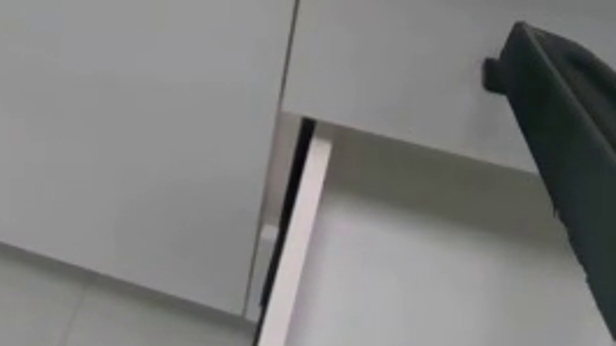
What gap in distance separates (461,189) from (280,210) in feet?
0.640

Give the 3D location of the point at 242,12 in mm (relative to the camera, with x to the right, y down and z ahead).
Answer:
(-50, -121, 564)

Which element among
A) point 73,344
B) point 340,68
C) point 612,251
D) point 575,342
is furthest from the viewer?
point 73,344

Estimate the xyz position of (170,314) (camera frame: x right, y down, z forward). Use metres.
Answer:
(-0.200, 0.202, 1.098)

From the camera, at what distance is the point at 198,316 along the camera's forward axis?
3.620 feet

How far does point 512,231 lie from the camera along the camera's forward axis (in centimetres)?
82.8

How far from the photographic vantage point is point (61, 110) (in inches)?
28.28

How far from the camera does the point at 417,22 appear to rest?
54.4 centimetres

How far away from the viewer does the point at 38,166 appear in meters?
0.818

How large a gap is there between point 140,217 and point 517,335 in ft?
1.332

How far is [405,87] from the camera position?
1.974 ft

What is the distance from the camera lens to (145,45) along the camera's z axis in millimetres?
617

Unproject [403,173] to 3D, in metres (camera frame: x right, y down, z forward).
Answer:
(0.096, -0.002, 0.845)

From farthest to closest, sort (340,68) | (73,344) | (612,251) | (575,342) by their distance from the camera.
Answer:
(73,344) > (575,342) > (340,68) > (612,251)

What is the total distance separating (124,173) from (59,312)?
0.385 m

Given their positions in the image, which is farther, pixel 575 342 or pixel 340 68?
pixel 575 342

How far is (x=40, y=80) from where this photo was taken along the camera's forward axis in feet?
2.247

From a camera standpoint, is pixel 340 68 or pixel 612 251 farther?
pixel 340 68

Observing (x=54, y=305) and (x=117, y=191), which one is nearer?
(x=117, y=191)

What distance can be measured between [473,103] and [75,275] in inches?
28.18

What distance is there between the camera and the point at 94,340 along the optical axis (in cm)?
106.2

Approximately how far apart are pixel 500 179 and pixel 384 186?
12.5cm

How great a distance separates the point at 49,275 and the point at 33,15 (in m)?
0.587
